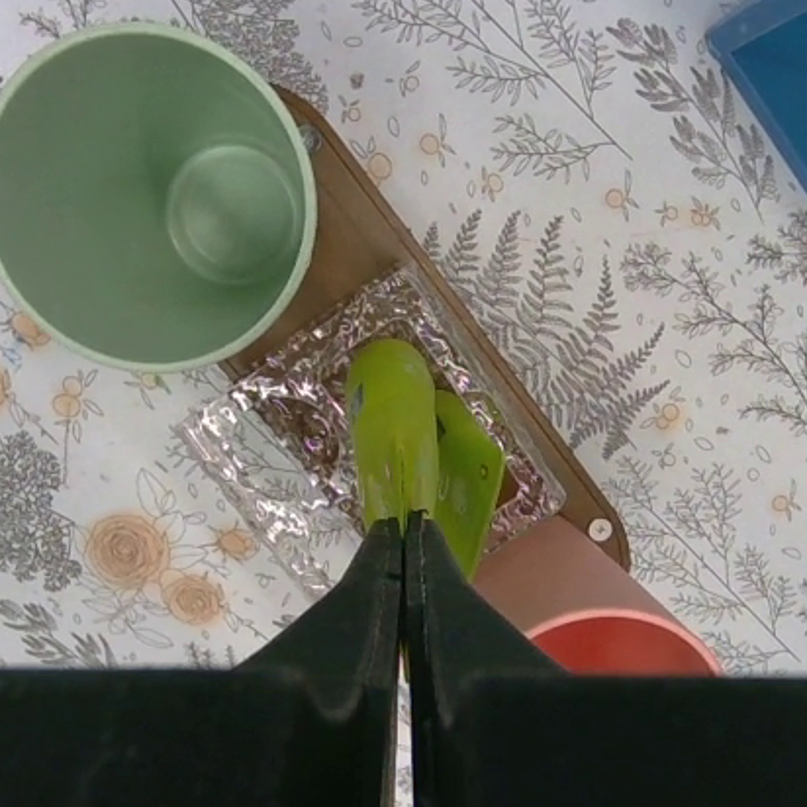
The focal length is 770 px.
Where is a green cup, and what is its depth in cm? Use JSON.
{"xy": [145, 196], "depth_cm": 29.8}
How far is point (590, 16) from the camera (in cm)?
33.3
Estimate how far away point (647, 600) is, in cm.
24.9
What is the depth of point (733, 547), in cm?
39.8
